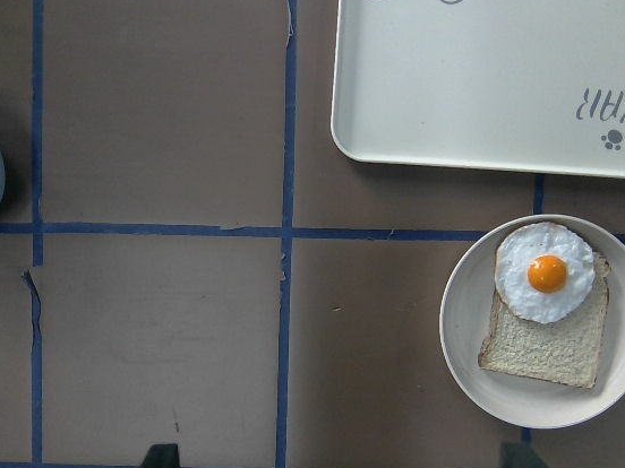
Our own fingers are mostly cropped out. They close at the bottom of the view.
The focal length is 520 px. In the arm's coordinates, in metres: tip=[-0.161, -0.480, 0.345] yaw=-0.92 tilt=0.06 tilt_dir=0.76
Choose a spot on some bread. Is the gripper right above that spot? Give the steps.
Bread: pixel (558, 352)
Where the gripper would land: (309, 310)
Offset right in the image ~ 0.235 m
Offset up in the image ~ -0.040 m
Image right, in the arm's axes = (cos(yaw), sin(yaw)) = (cos(-0.92), sin(-0.92)) = (0.606, -0.796)
Image up, in the arm's axes = (-sin(yaw), cos(yaw)) = (0.796, 0.606)
Move = offset right * image right + offset up * image up = 0.235 * (0.606, -0.796) + (-0.040) * (0.796, 0.606) = (0.111, -0.211) m
Goal = tip + move = (-0.161, -0.480) + (0.111, -0.211) = (-0.050, -0.691) m
Distance to move = sqrt(0.111**2 + (-0.211)**2) = 0.238 m
Lined up (within 0.02 m)? 0.238 >= 0.02, so no
